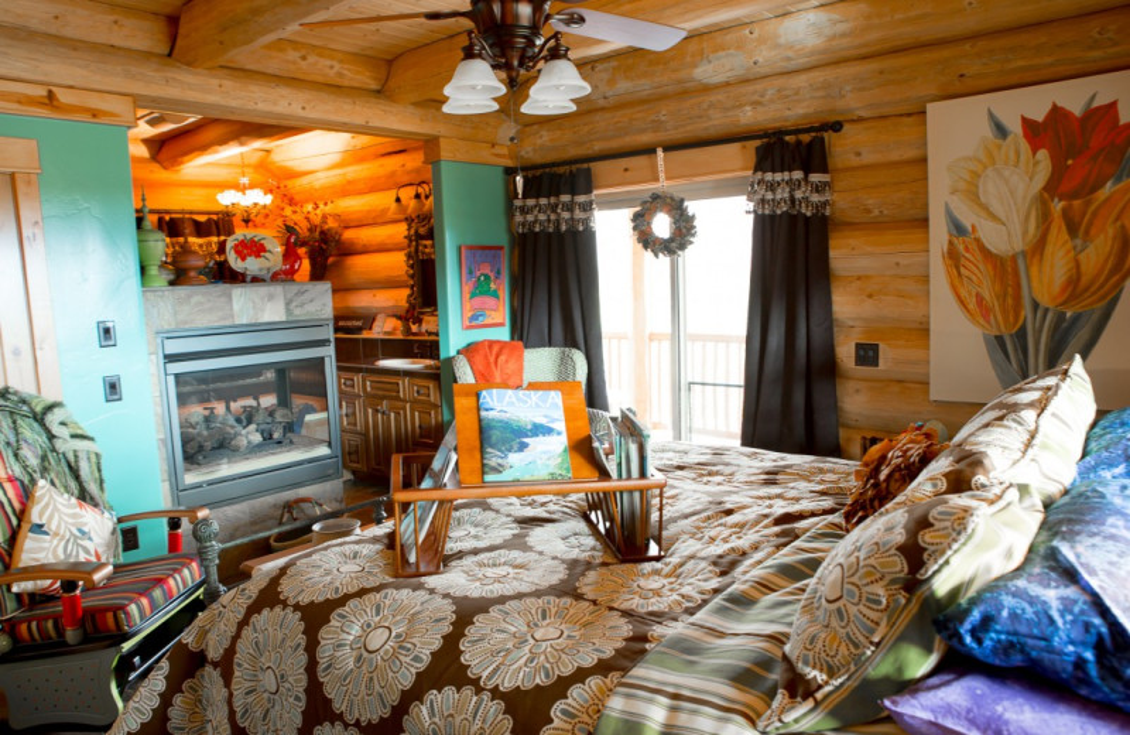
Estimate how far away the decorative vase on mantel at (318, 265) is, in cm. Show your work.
Opposite edges: (317, 245), (320, 281)
Physical size ≈ 29.9 cm
Apparent size = √((320 - 317)² + (281 - 245)²) = 36 px
Focal length ≈ 780 px
Distance from the camera = focal length · physical size / apparent size = 780 · 29.9 / 36 = 647.8 cm
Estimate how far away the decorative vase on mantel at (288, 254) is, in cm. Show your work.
Opposite edges: (293, 233), (275, 280)
Physical size ≈ 32.0 cm
Apparent size = √((293 - 275)² + (280 - 233)²) = 50 px
Distance from the camera = focal length · physical size / apparent size = 780 · 32.0 / 50 = 499.2 cm
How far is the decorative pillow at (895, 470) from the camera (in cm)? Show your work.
Opposite edges: (842, 516), (944, 431)
Physical size ≈ 34.2 cm
Apparent size = √((944 - 842)² + (516 - 431)²) = 133 px
Distance from the camera = focal length · physical size / apparent size = 780 · 34.2 / 133 = 200.6 cm
